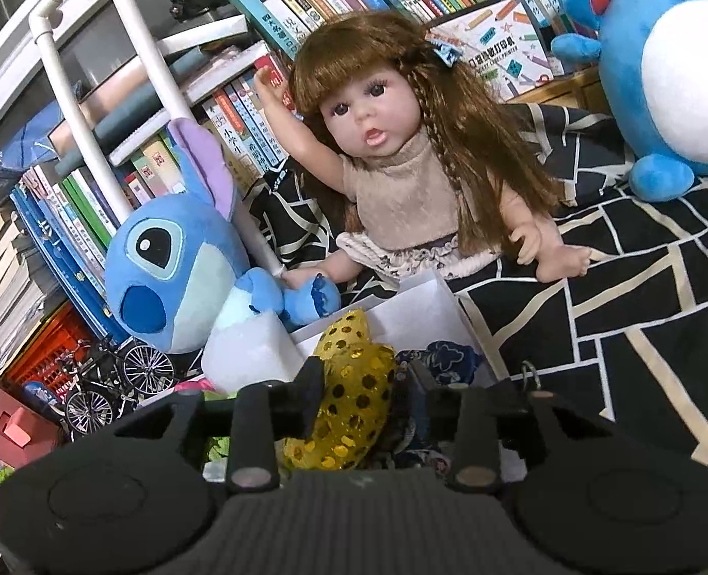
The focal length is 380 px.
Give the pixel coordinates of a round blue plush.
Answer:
(679,74)

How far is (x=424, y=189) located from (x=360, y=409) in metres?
0.180

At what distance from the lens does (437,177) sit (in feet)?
0.862

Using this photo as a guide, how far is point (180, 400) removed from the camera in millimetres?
81

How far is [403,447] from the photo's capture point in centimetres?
14.1

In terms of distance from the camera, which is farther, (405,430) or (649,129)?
(649,129)

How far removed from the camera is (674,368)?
142 millimetres

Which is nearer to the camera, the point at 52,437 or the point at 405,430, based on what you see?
the point at 405,430

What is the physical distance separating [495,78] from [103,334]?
0.524m

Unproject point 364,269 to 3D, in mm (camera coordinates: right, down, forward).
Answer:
(9, -16, 346)

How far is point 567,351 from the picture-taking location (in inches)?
7.53

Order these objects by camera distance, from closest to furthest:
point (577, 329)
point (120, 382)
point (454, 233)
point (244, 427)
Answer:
point (244, 427) → point (577, 329) → point (454, 233) → point (120, 382)

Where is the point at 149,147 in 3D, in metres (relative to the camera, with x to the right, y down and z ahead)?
(-0.213, -0.144, 0.341)

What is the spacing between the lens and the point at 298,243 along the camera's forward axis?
374 millimetres

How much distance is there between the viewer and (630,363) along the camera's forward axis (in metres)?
0.161

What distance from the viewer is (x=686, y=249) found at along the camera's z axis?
18.4 centimetres

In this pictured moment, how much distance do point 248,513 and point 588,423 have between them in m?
0.070

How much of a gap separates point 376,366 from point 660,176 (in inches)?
10.47
